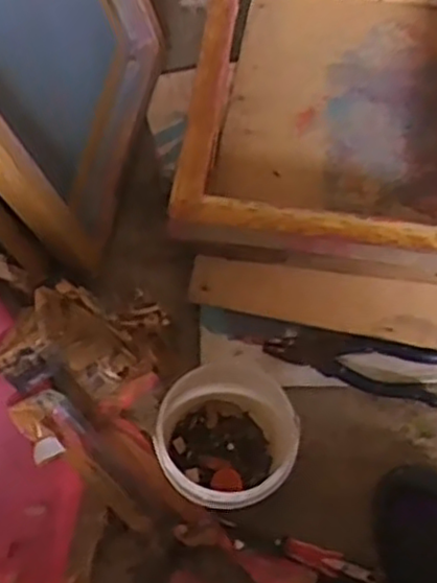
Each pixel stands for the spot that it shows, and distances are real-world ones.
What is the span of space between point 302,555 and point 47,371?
31.0cm

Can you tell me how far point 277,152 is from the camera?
918 mm

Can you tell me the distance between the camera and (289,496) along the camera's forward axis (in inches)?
29.00

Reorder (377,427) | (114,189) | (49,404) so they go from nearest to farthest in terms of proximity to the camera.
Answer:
(49,404) < (377,427) < (114,189)

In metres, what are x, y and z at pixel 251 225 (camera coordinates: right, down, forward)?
(0.034, -0.069, 0.752)

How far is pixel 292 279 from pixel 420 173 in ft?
0.73

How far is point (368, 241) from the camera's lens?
2.507 feet

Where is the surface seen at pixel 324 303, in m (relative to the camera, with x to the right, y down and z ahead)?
(0.118, 0.013, 0.808)

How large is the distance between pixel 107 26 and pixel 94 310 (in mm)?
359

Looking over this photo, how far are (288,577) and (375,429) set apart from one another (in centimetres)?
17.9

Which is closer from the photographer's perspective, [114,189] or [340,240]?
[340,240]

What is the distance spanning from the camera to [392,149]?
90.3 cm

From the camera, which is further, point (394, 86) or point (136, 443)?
point (394, 86)

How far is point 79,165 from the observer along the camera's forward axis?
833 mm

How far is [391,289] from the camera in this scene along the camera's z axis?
31.11 inches

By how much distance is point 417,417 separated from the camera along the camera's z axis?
777mm

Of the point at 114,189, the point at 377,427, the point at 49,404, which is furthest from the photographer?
the point at 114,189

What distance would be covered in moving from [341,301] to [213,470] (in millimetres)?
235

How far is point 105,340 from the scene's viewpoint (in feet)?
2.36

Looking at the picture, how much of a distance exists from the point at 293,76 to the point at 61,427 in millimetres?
526

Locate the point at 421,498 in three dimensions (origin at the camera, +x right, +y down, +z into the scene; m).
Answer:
(0.192, 0.196, 0.684)

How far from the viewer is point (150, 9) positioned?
2.832ft
